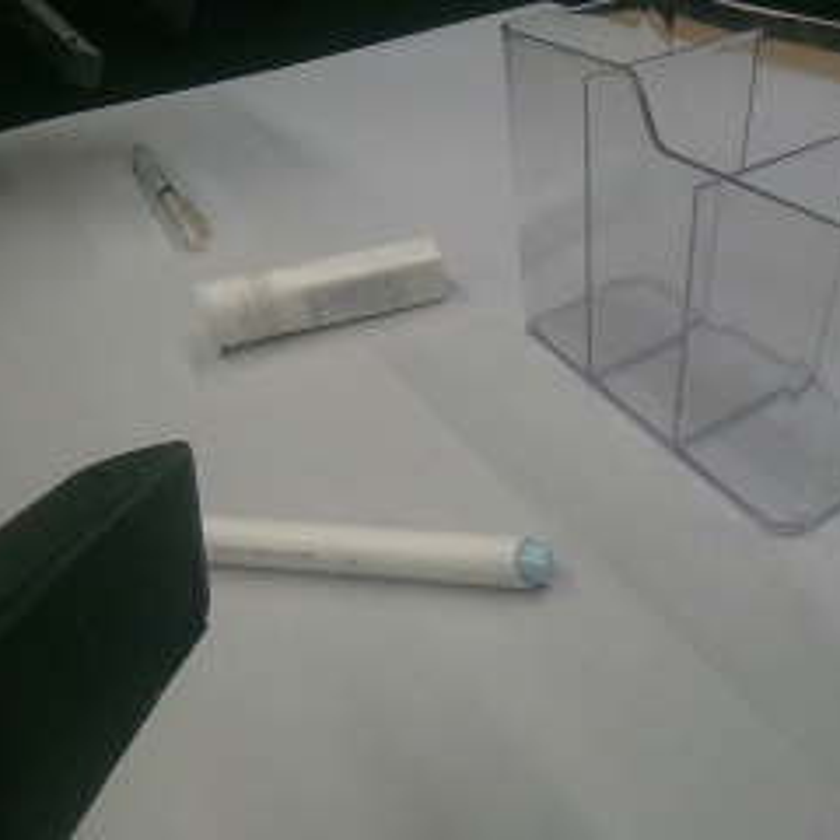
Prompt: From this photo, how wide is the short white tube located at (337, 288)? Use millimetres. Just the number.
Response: 24

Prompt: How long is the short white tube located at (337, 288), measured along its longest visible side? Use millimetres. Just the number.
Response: 86

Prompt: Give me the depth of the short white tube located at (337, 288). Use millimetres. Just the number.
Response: 277

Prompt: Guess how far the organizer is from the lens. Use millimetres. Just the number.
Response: 177

